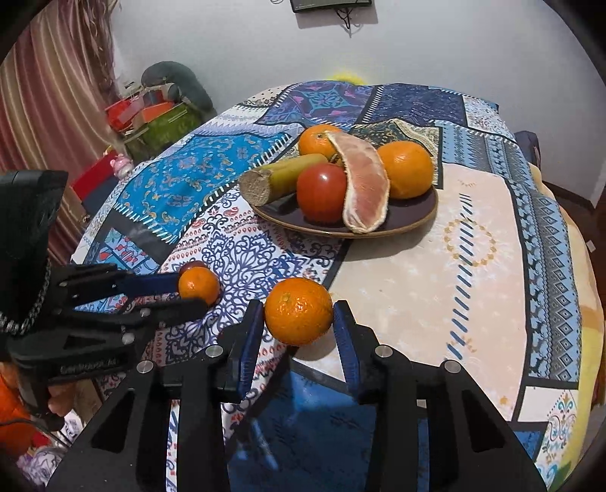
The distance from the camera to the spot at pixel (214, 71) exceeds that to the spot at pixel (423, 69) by 12.5 in.
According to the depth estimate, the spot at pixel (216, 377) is 2.6 in from the camera.
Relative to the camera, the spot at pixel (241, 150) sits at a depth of 14.0 in.
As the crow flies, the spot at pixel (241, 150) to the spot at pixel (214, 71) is 50.8 in.
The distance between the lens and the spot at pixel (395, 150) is 7.5 in.
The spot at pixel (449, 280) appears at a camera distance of 5.9 in.
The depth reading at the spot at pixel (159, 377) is 2.4 in.
